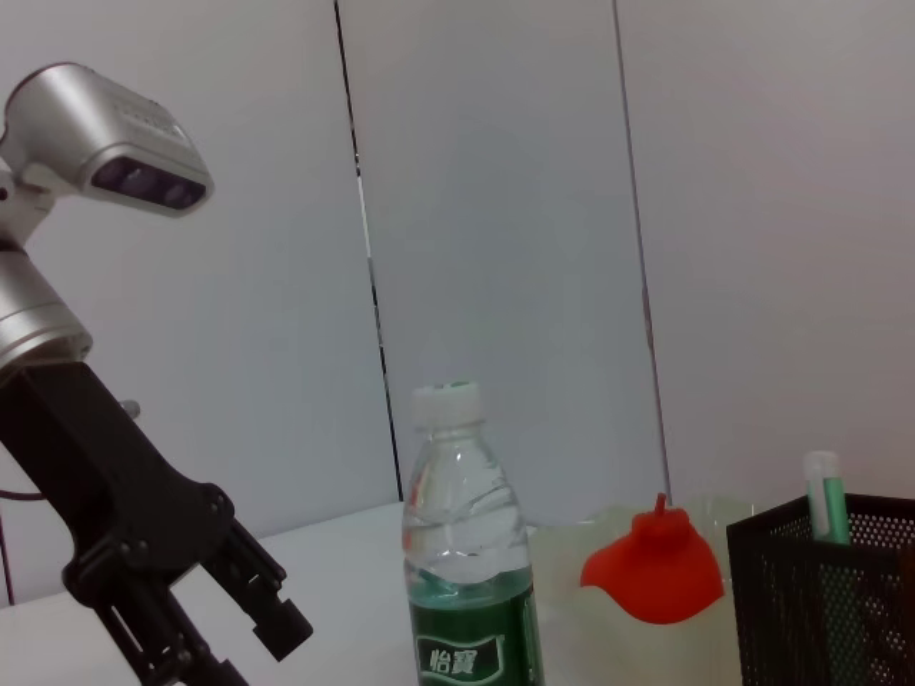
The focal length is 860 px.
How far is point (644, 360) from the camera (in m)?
0.69
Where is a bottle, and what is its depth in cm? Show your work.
Location: (466, 558)
Edge pixels: (402, 545), (524, 531)
Size in pixels = √((524 - 402)² + (545 - 531)²) = 123 px
Physical size ≈ 5.8 cm
Distance from the camera = focal length × physical size / size in pixels = 860 × 5.8 / 123 = 40.6 cm
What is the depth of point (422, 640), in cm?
40.0
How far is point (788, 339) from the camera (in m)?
0.59
